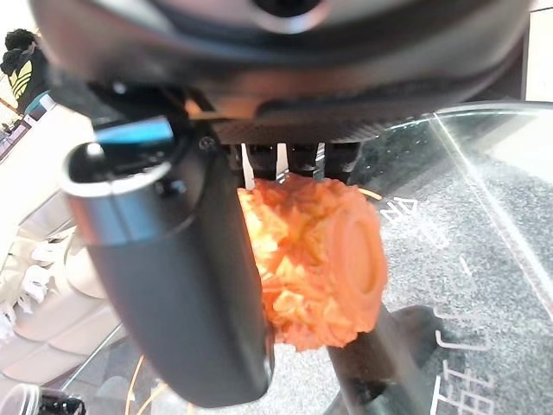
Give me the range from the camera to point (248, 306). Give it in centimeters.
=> approx. 6.9 cm
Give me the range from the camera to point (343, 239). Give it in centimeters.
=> approx. 9.7 cm
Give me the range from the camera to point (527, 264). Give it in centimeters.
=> approx. 12.8 cm
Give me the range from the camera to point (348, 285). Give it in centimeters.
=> approx. 9.5 cm
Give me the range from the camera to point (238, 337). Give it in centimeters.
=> approx. 6.7 cm
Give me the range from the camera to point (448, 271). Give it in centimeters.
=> approx. 14.4 cm
